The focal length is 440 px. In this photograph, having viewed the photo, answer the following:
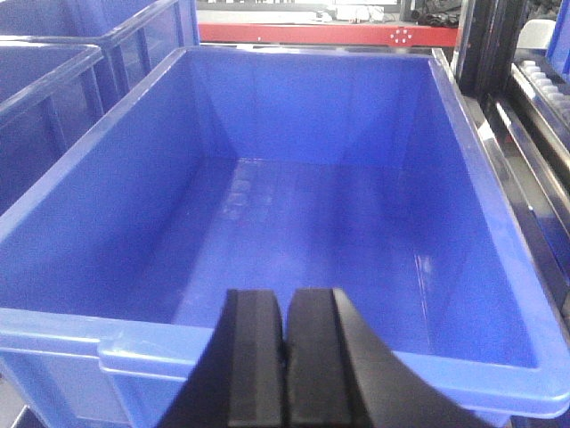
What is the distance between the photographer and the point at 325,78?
23.85 inches

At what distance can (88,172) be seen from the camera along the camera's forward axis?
0.39 m

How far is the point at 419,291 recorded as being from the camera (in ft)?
1.53

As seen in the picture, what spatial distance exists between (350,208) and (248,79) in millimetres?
229

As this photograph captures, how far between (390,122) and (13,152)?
471 millimetres

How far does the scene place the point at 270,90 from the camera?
624mm

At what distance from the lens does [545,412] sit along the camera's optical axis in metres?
0.21

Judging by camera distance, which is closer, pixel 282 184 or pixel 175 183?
pixel 175 183

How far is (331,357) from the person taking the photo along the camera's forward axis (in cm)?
9.4

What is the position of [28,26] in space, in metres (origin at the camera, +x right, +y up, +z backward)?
(-0.524, 0.357, -0.912)

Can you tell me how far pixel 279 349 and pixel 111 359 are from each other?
172 millimetres

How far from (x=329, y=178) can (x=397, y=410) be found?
573 mm

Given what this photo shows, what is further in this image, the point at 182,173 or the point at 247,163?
the point at 247,163

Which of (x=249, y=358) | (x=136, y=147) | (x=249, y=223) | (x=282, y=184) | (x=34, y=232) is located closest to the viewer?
(x=249, y=358)

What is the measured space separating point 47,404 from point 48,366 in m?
0.06

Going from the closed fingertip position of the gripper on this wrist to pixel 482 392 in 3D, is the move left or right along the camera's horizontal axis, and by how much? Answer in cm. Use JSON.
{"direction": "right", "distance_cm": 9.5}

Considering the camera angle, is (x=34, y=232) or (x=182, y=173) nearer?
(x=34, y=232)

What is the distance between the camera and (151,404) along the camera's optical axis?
0.28m

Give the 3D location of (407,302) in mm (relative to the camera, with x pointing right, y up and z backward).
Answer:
(126, -106, -455)

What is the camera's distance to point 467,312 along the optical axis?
33.5cm

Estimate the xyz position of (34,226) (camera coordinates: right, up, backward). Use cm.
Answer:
(-18.2, -1.9, -32.4)

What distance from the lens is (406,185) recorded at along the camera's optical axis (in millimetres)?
617

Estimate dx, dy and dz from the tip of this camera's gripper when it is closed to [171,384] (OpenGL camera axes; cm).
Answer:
(-6.6, -7.8, -13.8)

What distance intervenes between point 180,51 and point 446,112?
0.35m

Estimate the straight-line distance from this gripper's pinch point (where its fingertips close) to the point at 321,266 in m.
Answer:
0.39

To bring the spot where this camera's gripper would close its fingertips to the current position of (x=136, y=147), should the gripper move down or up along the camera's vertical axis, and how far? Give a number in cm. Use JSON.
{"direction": "up", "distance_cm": 8.6}

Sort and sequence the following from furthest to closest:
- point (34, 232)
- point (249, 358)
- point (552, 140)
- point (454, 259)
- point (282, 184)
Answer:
1. point (552, 140)
2. point (282, 184)
3. point (454, 259)
4. point (34, 232)
5. point (249, 358)
